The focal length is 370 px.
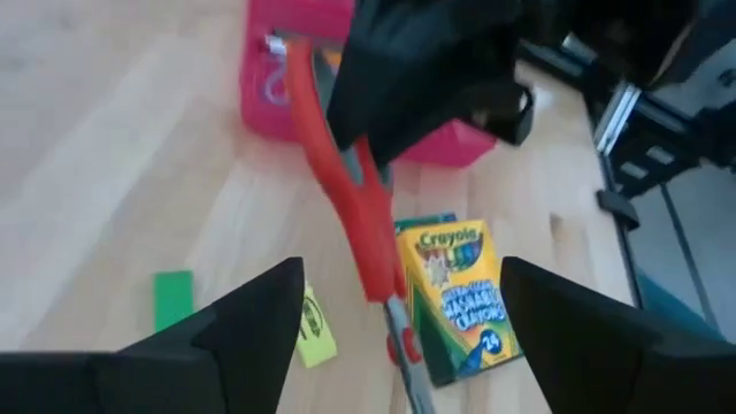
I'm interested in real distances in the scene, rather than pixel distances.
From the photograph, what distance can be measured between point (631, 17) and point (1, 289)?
29.2 cm

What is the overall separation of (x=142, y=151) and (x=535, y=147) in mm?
373

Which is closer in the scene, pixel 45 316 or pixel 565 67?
pixel 45 316

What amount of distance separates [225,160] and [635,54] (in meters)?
0.233

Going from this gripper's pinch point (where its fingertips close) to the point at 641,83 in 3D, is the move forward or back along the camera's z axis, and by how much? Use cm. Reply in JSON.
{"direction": "forward", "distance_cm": 3.2}

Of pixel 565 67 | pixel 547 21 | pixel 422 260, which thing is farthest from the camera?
pixel 565 67

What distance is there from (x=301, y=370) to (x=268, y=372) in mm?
142

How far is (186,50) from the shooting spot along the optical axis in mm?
292

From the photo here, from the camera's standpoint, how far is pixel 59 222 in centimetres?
19.9

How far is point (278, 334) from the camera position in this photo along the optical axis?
3.37 inches

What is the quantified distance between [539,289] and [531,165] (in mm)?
339

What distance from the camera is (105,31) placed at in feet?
0.888

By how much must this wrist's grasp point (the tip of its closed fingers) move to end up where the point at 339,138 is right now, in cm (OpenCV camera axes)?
(-2.0, -4.3, 1.4)

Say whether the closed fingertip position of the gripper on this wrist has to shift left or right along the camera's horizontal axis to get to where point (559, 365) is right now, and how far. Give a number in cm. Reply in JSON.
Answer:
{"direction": "right", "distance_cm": 3.1}

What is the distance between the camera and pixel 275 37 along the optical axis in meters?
0.317

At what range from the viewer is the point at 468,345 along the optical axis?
0.228m

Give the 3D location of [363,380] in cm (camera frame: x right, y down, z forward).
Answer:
(-0.4, 10.1, 22.0)

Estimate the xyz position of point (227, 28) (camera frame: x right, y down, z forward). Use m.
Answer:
(-0.125, -0.158, 0.320)

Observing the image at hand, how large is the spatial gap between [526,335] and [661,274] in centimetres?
223.4

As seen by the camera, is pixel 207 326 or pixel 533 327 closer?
pixel 207 326

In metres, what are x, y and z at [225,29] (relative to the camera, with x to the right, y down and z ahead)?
(-0.125, -0.156, 0.319)

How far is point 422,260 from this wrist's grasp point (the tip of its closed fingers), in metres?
0.138

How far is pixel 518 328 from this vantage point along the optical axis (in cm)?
9.7

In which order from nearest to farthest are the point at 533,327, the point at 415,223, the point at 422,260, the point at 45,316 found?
the point at 533,327, the point at 45,316, the point at 422,260, the point at 415,223

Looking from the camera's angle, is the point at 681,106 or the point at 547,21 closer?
the point at 547,21

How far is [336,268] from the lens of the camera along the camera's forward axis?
0.816ft

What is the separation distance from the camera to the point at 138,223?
21.5 centimetres
